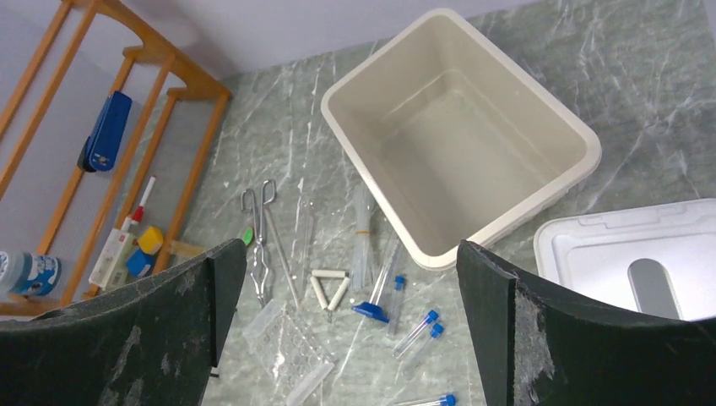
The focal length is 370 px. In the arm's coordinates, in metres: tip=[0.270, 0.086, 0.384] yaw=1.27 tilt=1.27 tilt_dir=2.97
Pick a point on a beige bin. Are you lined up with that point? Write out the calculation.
Beige bin: at (469, 148)
Where the gripper would land if it went straight down: (473, 316)
Offset right in the picture ≈ 0.018 m
Offset up in the picture ≈ 0.239 m
Picture right, in the arm's axes = (cos(yaw), sin(yaw)) = (cos(1.27), sin(1.27)) = (0.296, 0.955)
Picture up, in the arm's axes = (-sin(yaw), cos(yaw)) = (-0.955, 0.296)
Move = offset right × picture right + offset up × picture up = 0.018 × (0.296, 0.955) + 0.239 × (-0.955, 0.296) = (-0.223, 0.088) m
Goal = tip + move = (0.270, 0.086) + (-0.223, 0.088) = (0.047, 0.174) m
Length of the move = √((-0.223)² + 0.088²) = 0.240 m
Lined up (within 0.02 m)? 0.240 ≥ 0.02, so no
